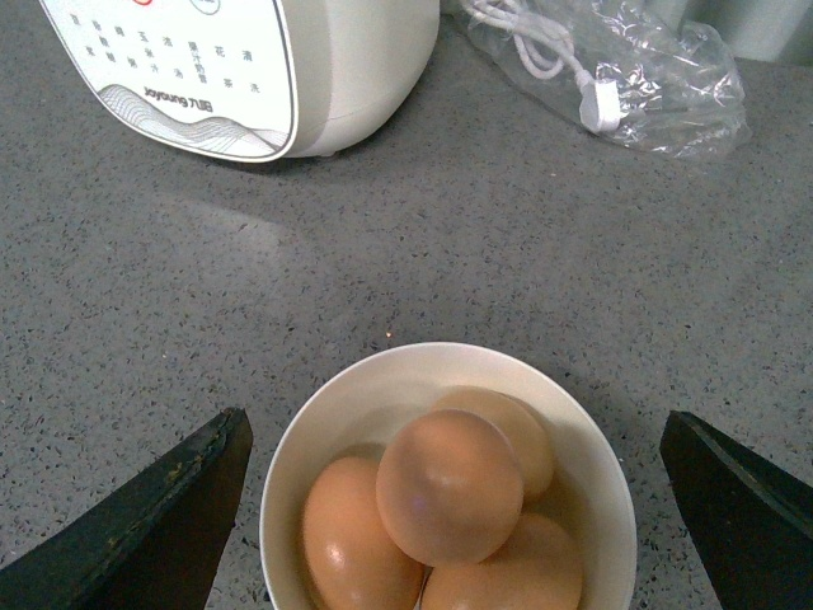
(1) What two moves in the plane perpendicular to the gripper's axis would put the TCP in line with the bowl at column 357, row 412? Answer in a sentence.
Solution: It's 0.028 m to the left and 0.062 m down in the gripper's frame.
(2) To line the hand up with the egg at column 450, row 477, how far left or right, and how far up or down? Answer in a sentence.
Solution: The offset is 0.003 m to the right and 0.031 m down.
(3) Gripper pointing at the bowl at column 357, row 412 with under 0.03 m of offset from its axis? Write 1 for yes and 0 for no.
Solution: 0
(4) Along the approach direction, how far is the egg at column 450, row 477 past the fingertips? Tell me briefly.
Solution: Approx. 0.014 m.
